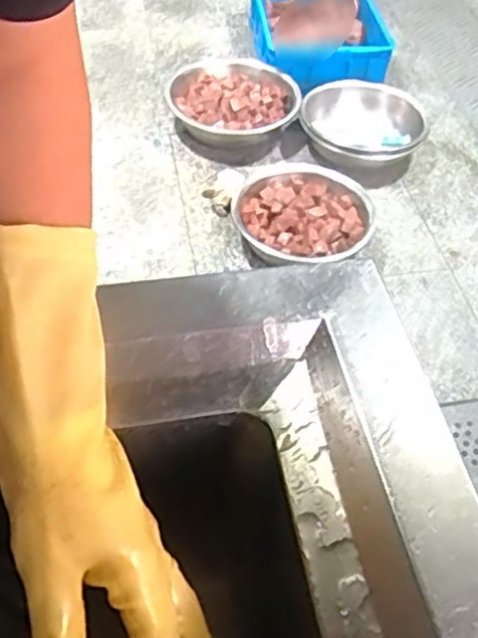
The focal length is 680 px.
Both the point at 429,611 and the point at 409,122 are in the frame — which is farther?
the point at 409,122

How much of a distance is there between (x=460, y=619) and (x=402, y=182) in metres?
1.602

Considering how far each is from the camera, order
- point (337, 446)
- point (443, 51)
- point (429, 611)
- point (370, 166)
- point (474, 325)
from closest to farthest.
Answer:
point (429, 611)
point (337, 446)
point (474, 325)
point (370, 166)
point (443, 51)

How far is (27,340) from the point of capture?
363mm

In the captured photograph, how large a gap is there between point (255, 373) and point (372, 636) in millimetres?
172

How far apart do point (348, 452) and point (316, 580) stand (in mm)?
76

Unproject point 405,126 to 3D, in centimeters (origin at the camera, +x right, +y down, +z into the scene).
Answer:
(46.6, -54.0, 186.6)

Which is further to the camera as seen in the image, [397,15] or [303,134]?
[397,15]

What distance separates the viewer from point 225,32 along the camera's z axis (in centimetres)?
232.6

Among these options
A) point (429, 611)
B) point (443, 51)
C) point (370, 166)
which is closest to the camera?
point (429, 611)

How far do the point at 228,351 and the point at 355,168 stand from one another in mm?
1429

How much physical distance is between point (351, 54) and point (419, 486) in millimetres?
1901

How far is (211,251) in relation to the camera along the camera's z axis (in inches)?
65.25

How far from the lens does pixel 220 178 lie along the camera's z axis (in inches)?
70.69

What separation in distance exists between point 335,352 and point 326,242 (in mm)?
1138

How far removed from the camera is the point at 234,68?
2005mm

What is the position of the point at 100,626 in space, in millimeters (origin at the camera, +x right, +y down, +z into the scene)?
(-73, 162, 374)

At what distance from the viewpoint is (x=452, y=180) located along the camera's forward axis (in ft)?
6.251

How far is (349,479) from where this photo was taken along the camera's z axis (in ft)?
1.346

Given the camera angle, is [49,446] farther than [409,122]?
No

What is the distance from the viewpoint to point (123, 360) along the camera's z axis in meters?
0.453

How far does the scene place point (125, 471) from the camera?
39.3 centimetres

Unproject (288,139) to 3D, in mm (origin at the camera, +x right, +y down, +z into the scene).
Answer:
(140, -505, 1878)
